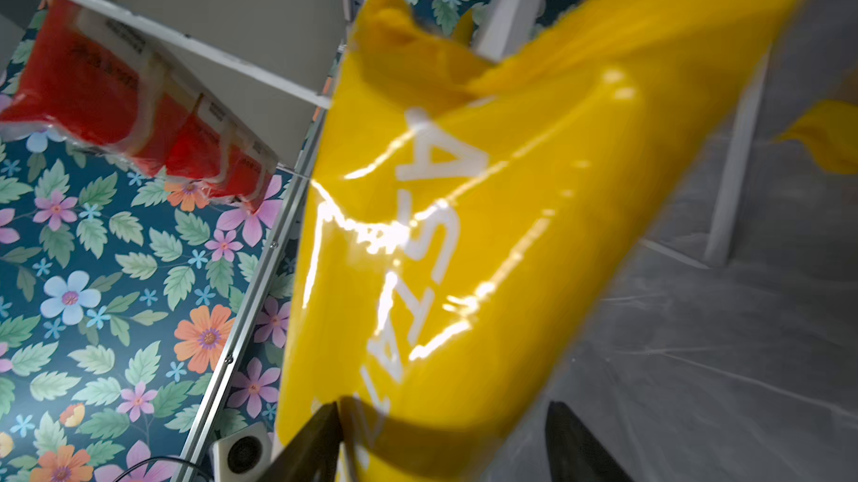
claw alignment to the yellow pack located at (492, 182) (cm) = right: 1, then up: 7
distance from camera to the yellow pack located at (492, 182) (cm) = 6
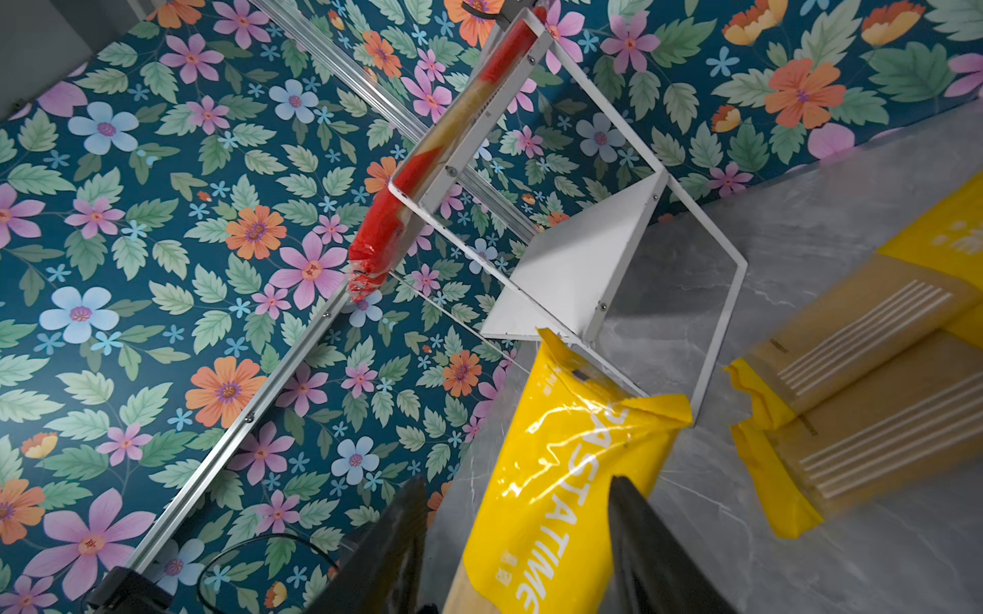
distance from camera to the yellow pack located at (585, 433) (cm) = 17
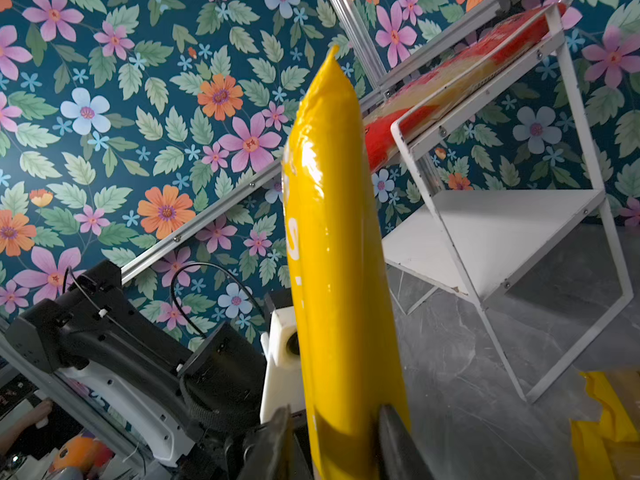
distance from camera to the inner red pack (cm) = 29
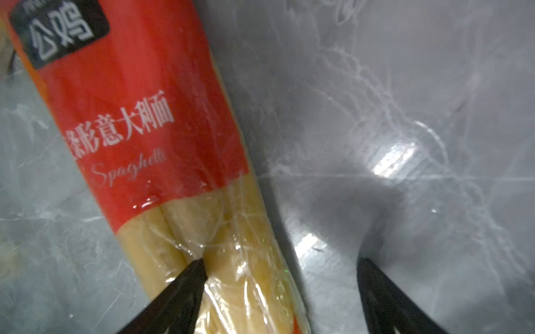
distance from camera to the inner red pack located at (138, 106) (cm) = 7
